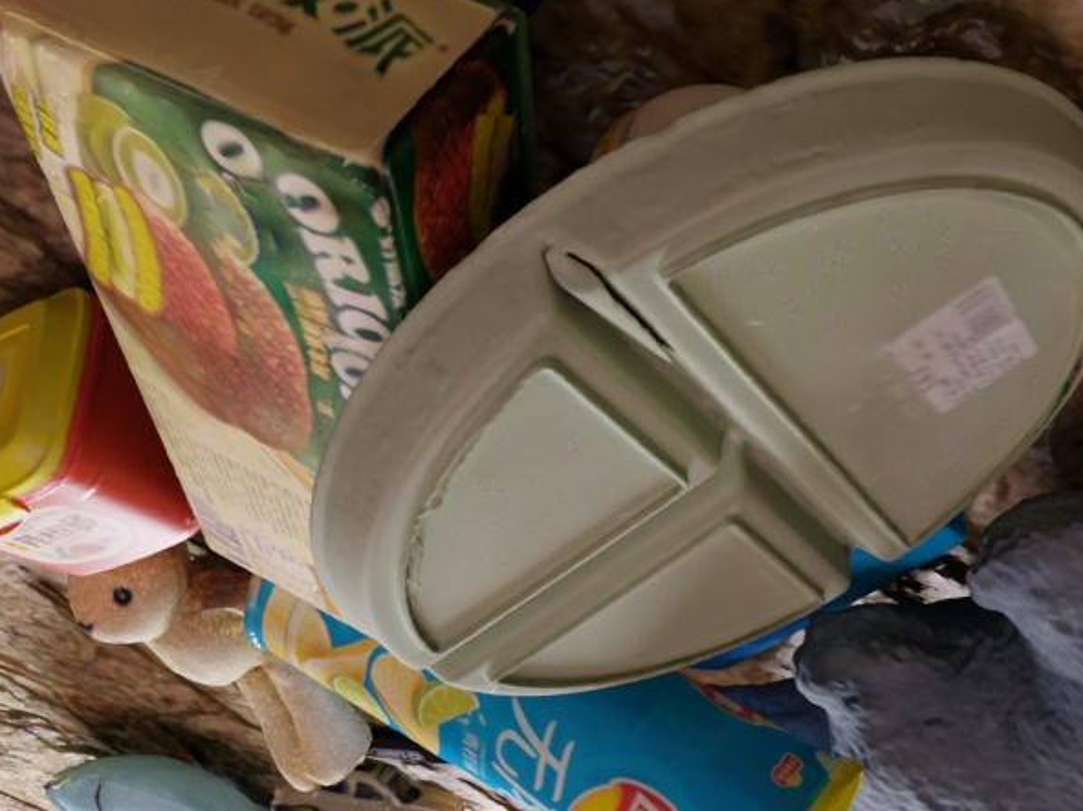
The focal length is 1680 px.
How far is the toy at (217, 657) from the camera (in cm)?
67.3
